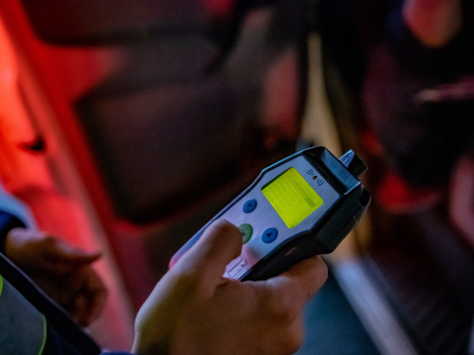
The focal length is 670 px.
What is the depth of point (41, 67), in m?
0.603
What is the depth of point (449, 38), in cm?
65.2
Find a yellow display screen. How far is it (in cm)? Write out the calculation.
Location: (292, 197)
Opposite edges: (274, 179), (309, 214)
Span in pixels = sqrt((309 - 274)**2 + (214 - 179)**2) = 49 px
Actual span ~ 3.2 cm
Depth = focal length * actual span / span in pixels = 670 * 3.2 / 49 = 43.8 cm
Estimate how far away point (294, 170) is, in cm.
43.9
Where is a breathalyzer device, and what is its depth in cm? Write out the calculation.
Location: (293, 213)
Opposite edges: (170, 265), (365, 165)
Span in pixels = sqrt((365 - 170)**2 + (265 - 165)**2) = 219 px
Actual span ~ 13.8 cm
Depth = focal length * actual span / span in pixels = 670 * 13.8 / 219 = 42.2 cm
